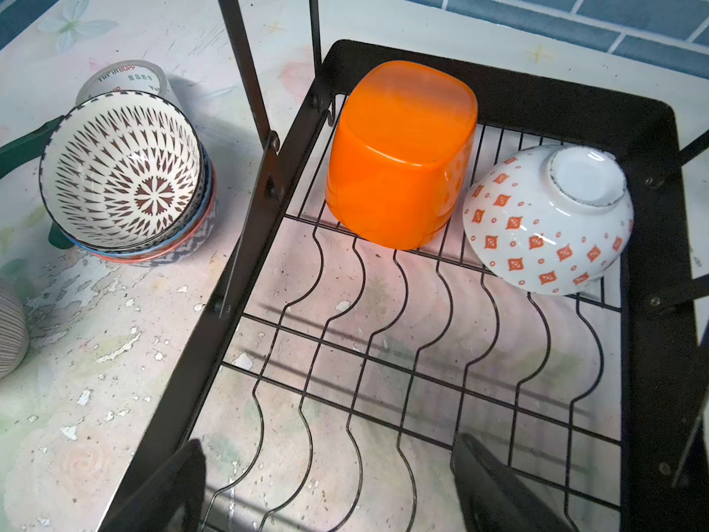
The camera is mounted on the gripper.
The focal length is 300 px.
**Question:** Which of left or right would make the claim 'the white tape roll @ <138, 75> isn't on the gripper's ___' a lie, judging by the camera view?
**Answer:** left

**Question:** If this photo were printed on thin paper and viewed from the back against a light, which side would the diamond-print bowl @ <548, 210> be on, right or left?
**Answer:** left

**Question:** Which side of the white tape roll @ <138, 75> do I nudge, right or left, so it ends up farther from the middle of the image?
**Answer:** right

